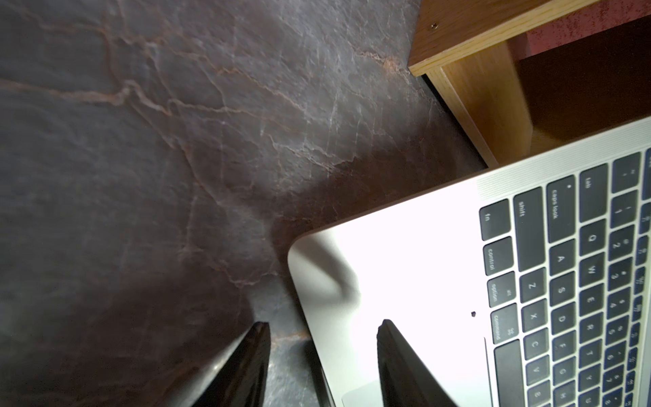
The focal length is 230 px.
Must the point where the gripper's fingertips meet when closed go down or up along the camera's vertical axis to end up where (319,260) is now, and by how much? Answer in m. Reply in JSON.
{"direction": "up", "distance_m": 0.026}

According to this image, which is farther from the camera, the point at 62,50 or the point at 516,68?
the point at 516,68

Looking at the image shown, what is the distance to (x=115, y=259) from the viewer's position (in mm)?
73

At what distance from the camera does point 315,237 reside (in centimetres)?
9.8

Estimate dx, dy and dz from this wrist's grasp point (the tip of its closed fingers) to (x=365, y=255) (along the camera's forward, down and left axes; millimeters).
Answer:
(7, -28, -19)

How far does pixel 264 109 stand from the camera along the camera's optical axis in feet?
0.340

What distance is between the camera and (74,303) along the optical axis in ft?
0.221

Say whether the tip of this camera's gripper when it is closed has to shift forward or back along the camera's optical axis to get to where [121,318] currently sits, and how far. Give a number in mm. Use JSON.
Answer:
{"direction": "back", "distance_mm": 21}

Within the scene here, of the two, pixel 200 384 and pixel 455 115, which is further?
pixel 455 115

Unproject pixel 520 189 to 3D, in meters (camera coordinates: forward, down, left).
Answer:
(0.108, -0.006, -0.094)

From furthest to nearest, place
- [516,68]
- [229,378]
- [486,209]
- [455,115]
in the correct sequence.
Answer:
[516,68] > [455,115] > [486,209] > [229,378]

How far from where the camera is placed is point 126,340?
0.247ft

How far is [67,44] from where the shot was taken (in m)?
0.066

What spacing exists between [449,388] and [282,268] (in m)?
0.114

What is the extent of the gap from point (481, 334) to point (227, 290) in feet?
0.437

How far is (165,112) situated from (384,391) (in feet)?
0.411

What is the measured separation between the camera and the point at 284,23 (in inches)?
4.30

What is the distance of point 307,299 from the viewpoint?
0.340ft

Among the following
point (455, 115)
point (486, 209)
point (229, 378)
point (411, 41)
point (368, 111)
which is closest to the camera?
point (229, 378)

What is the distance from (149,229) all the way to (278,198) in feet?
0.166

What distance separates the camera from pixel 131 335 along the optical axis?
76 millimetres

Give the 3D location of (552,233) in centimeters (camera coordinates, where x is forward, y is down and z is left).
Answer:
(11.7, 1.5, -11.8)

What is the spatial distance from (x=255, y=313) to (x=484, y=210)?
0.380 ft

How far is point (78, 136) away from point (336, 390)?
0.468ft

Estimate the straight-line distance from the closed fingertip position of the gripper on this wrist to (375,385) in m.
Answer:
0.053

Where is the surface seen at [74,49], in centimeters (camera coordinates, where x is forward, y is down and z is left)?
(6.6, -4.2, 7.3)
